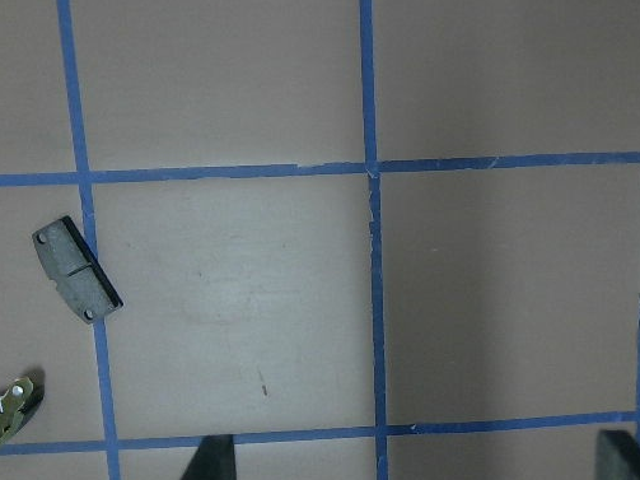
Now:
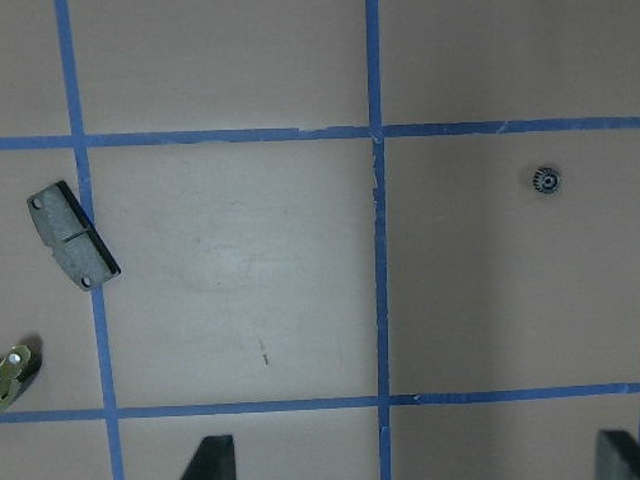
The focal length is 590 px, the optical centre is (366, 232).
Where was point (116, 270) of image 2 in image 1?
[118, 303]
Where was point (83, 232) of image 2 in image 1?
[87, 266]
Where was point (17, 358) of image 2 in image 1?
[19, 390]
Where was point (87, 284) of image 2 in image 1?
[89, 317]
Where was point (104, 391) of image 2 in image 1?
[105, 422]
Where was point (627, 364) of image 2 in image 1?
[620, 393]
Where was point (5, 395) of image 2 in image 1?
[8, 427]
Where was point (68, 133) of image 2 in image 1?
[73, 169]
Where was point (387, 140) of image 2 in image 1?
[382, 175]
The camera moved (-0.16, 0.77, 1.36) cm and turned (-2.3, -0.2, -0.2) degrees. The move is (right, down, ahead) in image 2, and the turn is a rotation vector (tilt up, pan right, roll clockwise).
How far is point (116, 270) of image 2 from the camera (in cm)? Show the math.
Match in image 1: (118, 303)
Lens distortion: small
With the camera's turn undone = (118, 303) rotated by (2.3, 0.2, 0.2) degrees = (121, 278)
Parallax in y = 278 − 270 = 8 px, too small to triangulate
Estimated depth ≈ 49.2 cm
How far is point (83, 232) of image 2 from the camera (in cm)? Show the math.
Match in image 1: (87, 266)
Lens distortion: small
With the camera's turn undone = (87, 266) rotated by (2.3, 0.2, 0.2) degrees = (90, 241)
Parallax in y = 241 − 232 = 9 px, too small to triangulate
Estimated depth ≈ 47.9 cm
